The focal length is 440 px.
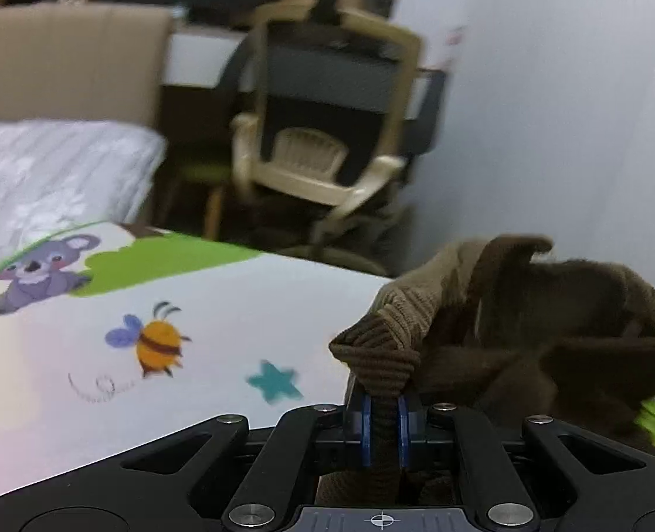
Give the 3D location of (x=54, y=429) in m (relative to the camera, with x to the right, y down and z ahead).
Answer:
(-0.197, 0.111, 0.252)

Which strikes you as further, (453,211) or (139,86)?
(453,211)

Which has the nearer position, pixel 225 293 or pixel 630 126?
pixel 225 293

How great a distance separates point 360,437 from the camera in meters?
0.10

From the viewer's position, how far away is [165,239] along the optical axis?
1.642 ft

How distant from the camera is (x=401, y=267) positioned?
1.69 m

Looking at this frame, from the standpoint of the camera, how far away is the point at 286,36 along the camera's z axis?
3.574 feet

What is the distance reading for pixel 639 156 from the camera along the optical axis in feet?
2.44

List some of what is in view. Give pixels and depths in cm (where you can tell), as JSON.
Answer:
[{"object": "brown ribbed knit garment", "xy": [526, 328]}, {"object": "white wall", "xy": [642, 100], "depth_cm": 71.9}, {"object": "cartoon-print mat", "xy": [85, 364], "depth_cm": 31.0}]

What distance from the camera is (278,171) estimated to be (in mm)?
1172

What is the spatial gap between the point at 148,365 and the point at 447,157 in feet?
4.33

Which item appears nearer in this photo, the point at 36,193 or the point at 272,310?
the point at 272,310

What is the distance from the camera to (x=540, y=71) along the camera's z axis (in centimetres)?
101.6

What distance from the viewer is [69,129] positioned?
94.7 centimetres

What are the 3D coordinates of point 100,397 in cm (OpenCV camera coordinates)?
(-17.3, 9.5, 28.9)

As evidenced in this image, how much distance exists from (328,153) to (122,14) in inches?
28.39

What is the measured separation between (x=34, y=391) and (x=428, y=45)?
159.1 centimetres

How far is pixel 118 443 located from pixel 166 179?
1434 mm
